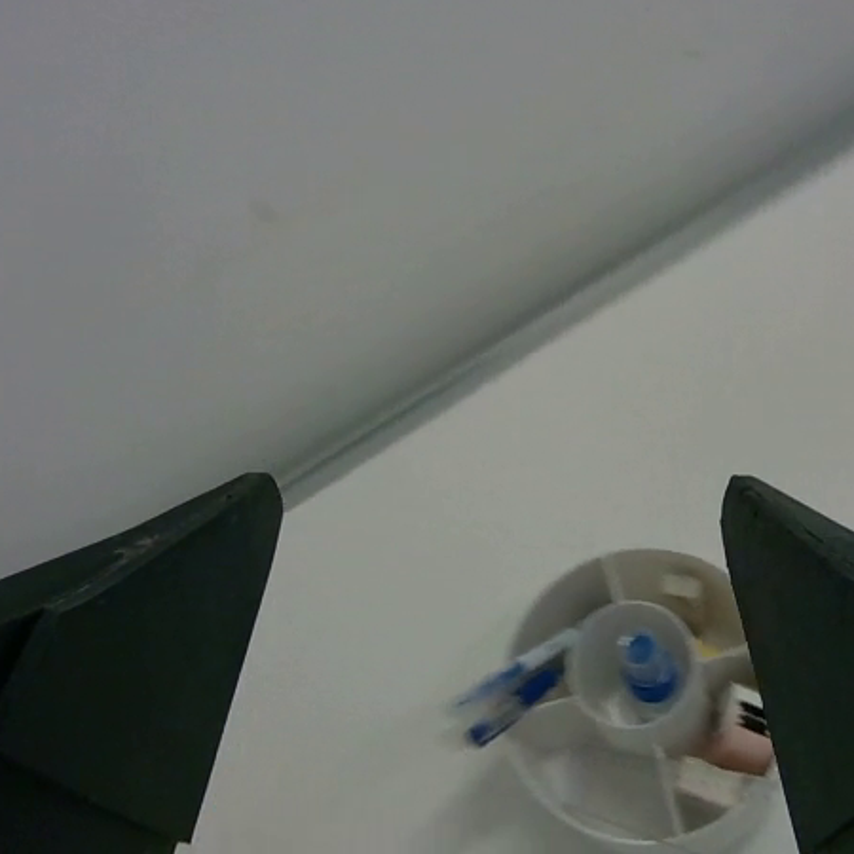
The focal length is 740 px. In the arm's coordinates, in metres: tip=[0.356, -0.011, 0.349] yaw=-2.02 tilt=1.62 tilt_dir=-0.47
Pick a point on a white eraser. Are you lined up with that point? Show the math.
White eraser: pixel (716, 786)
Going straight down, the gripper lands at: (684, 827)
Offset right in the picture ≈ 0.019 m
Offset up in the picture ≈ 0.013 m
Picture right, in the arm's axes = (cos(yaw), sin(yaw)) = (cos(-2.02), sin(-2.02)) = (-0.434, -0.901)
Picture up, in the arm's axes = (-sin(yaw), cos(yaw)) = (0.901, -0.434)
Move = offset right · picture right + offset up · picture up = 0.019 · (-0.434, -0.901) + 0.013 · (0.901, -0.434) = (0.003, -0.023) m
Goal = tip + move = (0.356, -0.011) + (0.003, -0.023) = (0.359, -0.034) m
Length of the move = √(0.003² + (-0.023)²) = 0.023 m
Lined up (within 0.02 m)? 0.023 ≥ 0.02, so no
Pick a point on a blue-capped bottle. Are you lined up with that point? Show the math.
Blue-capped bottle: pixel (648, 665)
Going straight down, the gripper lands at: (684, 827)
Offset right in the picture ≈ 0.002 m
Offset up in the picture ≈ 0.049 m
Picture right, in the arm's axes = (cos(yaw), sin(yaw)) = (cos(-2.02), sin(-2.02)) = (-0.434, -0.901)
Picture up, in the arm's axes = (-sin(yaw), cos(yaw)) = (0.901, -0.434)
Move = offset right · picture right + offset up · picture up = 0.002 · (-0.434, -0.901) + 0.049 · (0.901, -0.434) = (0.043, -0.023) m
Goal = tip + move = (0.356, -0.011) + (0.043, -0.023) = (0.399, -0.034) m
Length of the move = √(0.043² + (-0.023)²) = 0.049 m
Lined up (within 0.02 m)? 0.049 ≥ 0.02, so no
